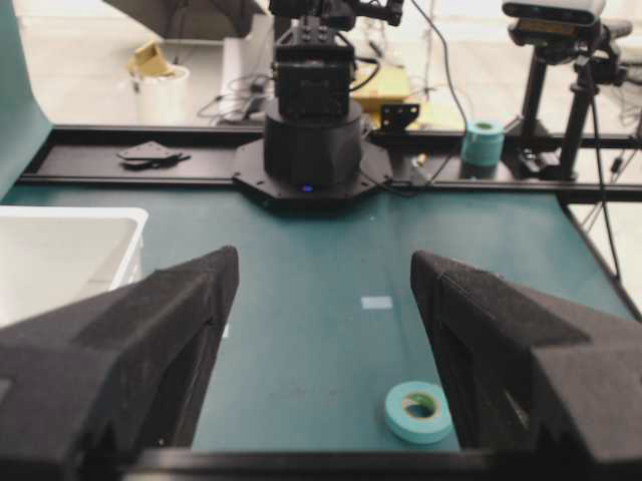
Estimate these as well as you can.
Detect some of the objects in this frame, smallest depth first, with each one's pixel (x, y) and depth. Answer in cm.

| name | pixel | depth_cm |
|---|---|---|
| teal tape roll | [416, 412] | 50.3 |
| white plastic bin | [51, 258] | 53.5 |
| teal tape roll | [483, 146] | 90.0 |
| black metal plate | [394, 117] | 99.7 |
| white trash can | [159, 100] | 258.6 |

